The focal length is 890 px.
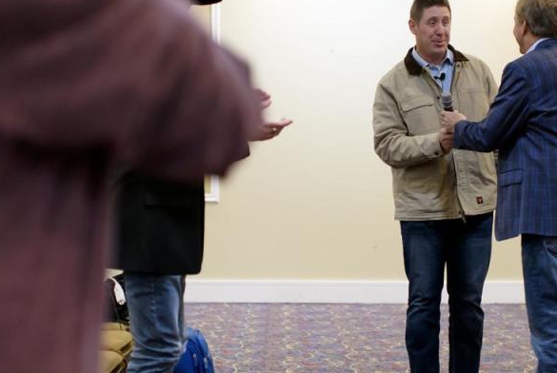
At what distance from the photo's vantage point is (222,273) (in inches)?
305

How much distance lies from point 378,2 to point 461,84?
396 centimetres

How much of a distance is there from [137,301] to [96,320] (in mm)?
1845

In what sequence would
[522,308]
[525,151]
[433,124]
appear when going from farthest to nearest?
[522,308] → [433,124] → [525,151]

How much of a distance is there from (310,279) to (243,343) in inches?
80.8

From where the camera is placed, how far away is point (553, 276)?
310cm

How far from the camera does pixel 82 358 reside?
745 mm

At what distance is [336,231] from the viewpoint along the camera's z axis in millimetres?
7739

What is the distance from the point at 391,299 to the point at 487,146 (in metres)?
4.50

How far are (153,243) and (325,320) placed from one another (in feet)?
14.3

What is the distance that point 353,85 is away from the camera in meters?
7.67

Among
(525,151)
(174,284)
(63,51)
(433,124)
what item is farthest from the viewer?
(433,124)

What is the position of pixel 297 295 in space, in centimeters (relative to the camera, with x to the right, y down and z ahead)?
(16, 94, 770)

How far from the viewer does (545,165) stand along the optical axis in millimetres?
3162

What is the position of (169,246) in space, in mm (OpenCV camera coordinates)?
(-305, 171, 2542)

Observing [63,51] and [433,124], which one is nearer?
[63,51]

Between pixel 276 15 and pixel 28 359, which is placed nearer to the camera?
pixel 28 359

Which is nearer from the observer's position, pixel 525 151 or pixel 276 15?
pixel 525 151

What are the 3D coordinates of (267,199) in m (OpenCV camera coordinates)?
(-0.10, 0.11, 7.78)

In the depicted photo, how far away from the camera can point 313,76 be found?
25.3 feet

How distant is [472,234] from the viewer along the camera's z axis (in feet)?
12.1

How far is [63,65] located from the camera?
2.15 ft

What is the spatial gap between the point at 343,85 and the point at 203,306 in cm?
222
